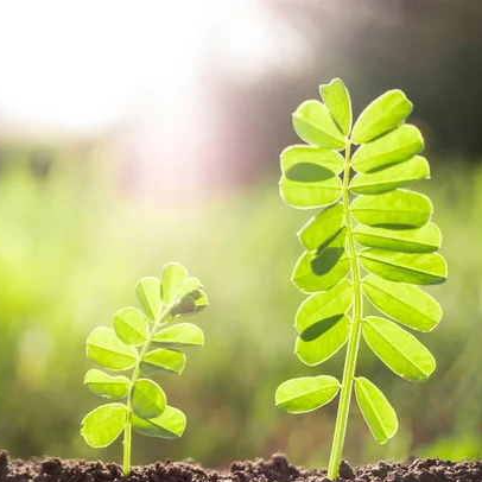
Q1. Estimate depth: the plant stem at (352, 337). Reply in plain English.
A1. Maybe 25.9 centimeters.

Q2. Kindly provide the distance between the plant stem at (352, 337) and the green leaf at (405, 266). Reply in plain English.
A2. Estimated: 2.0 centimeters.

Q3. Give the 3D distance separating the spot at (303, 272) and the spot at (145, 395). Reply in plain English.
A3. About 4.6 centimeters apart.

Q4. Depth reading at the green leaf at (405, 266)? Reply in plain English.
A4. It's roughly 25.6 centimeters from the lens.

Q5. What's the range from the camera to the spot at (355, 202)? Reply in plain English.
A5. Estimated at 25.3 centimeters.

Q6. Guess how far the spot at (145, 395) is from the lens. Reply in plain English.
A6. 26.3 centimeters from the camera.

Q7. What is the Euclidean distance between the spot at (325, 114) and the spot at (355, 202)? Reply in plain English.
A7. Best guess: 2.0 centimeters.

